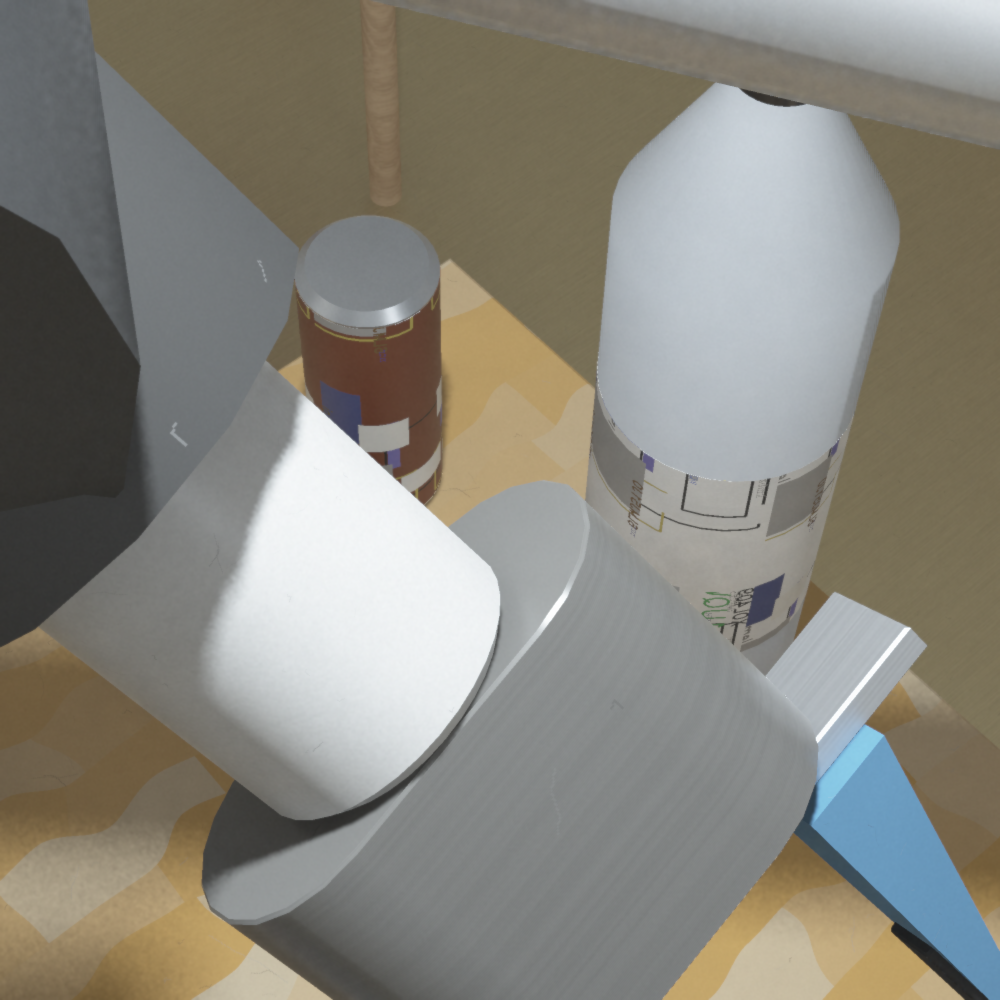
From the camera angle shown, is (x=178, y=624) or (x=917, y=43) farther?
(x=917, y=43)

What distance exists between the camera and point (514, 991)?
30.7cm

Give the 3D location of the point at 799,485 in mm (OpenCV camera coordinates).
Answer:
(99, -5, 682)

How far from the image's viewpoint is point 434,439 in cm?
81.6

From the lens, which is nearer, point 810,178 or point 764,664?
point 810,178

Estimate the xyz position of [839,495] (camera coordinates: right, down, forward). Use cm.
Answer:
(27.1, -0.4, 164.4)

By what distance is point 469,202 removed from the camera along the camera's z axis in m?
1.81

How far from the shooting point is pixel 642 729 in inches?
12.02

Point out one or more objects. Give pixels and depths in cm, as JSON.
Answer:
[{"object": "can", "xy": [376, 342], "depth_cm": 74.1}]

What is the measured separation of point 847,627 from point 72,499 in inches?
5.96

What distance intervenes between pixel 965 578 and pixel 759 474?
97.9 centimetres

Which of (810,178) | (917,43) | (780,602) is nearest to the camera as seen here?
(917,43)

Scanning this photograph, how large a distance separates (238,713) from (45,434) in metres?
0.06

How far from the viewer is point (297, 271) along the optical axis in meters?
0.75

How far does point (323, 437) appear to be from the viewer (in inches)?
11.16

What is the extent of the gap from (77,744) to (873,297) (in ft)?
1.16

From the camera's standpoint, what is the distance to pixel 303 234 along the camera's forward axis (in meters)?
1.79

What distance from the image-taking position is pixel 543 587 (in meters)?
0.30
